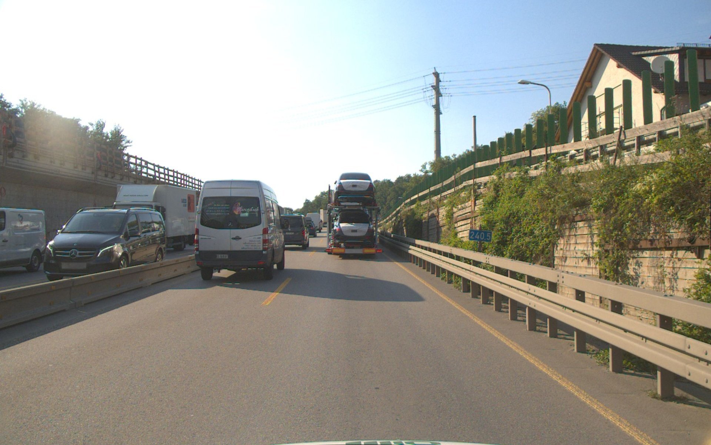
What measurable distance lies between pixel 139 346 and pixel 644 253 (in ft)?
23.4

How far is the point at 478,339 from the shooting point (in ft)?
26.2

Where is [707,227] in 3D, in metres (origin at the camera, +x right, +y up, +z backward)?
(4.19, -0.10, -7.24)

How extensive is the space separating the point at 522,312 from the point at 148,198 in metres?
23.2

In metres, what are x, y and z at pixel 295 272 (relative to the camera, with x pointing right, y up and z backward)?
(-2.07, -1.61, -18.83)

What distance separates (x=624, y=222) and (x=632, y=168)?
0.80 m

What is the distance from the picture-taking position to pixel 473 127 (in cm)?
5315

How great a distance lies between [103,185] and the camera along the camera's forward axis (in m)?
37.8

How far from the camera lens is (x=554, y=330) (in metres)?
8.35

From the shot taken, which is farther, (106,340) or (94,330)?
(94,330)

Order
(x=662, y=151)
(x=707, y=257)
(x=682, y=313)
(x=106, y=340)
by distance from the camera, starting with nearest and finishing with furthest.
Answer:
(x=682, y=313)
(x=707, y=257)
(x=106, y=340)
(x=662, y=151)

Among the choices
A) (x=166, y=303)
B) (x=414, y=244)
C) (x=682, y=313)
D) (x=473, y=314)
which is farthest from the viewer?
(x=414, y=244)

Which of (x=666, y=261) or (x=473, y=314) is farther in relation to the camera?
(x=473, y=314)

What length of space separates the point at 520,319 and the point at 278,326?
387 cm

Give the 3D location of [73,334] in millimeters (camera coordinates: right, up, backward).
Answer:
(-3911, -1495, -8119)

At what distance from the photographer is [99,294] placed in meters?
11.7

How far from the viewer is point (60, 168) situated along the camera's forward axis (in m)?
31.8

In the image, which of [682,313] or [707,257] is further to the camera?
[707,257]

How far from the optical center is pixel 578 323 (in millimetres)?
6830

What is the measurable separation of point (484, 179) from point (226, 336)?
1164cm

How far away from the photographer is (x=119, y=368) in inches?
248

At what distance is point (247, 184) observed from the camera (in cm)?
1513

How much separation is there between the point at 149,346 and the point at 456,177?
53.2 ft
